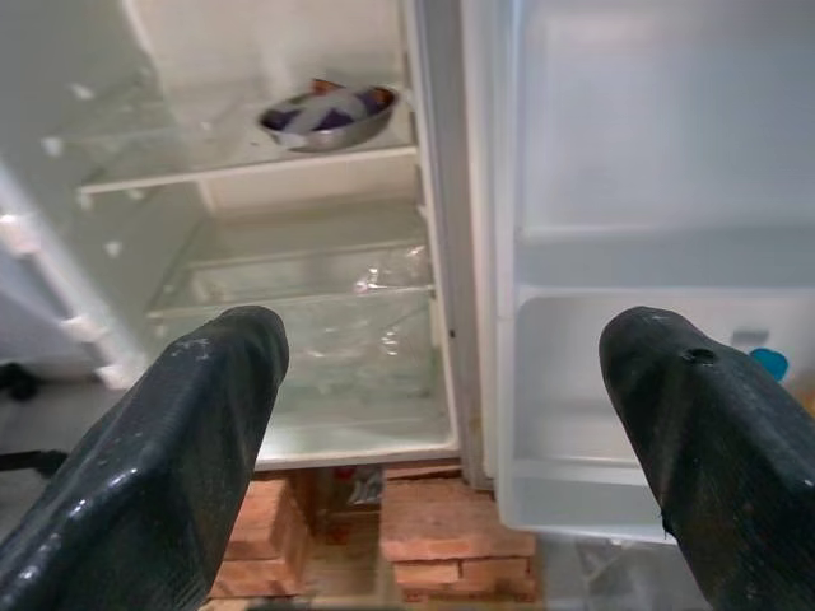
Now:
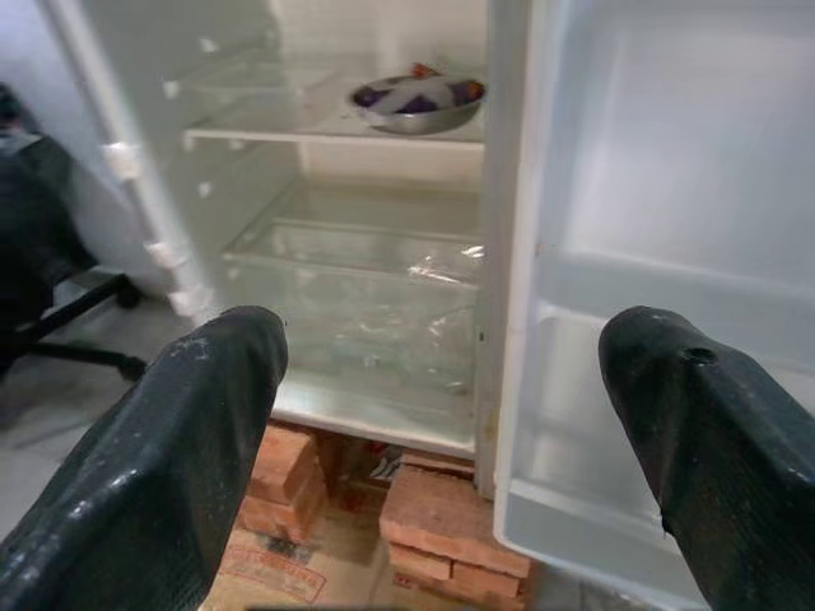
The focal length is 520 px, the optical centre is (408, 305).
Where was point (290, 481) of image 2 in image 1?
[275, 532]
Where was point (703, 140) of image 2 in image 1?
[640, 104]
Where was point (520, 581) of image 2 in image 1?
[527, 559]
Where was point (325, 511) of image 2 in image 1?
[312, 551]
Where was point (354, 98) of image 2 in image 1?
[263, 123]
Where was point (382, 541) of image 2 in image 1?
[382, 564]
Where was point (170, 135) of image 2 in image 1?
[62, 196]
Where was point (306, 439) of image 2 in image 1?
[281, 485]
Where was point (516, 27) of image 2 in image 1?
[445, 24]
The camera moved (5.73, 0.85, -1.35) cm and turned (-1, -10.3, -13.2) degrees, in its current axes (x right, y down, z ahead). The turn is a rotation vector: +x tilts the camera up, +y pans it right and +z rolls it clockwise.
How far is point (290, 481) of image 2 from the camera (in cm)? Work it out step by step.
Match in image 1: (275, 532)
Lens distortion: small
Corrected for the turn = (275, 532) rotated by (1, 10.3, 13.2) degrees = (326, 489)
Disparity in x = 326 - 290 = 36 px
Pixels from centre = 326 - 408 = -82 px
Depth = (focal length * move right - pixels from centre * move ahead) / disparity = (520 * 5.73 - (-82) * (-1.35)) / 36 = (2979.6 - 110.7) / 36 = 2868.9 / 36 = 79.7 cm
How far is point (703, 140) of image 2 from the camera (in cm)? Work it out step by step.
Match in image 1: (640, 104)
Lens distortion: small
Corrected for the turn = (640, 104) rotated by (1, 10.3, 13.2) degrees = (813, 147)
Disparity in x = 813 - 703 = 110 px
Pixels from centre = 813 - 408 = 405 px
Depth = (focal length * move right - pixels from centre * move ahead) / disparity = (520 * 5.73 - 405 * (-1.35)) / 110 = (2979.6 - (-546.75)) / 110 = 3526.35 / 110 = 32.1 cm
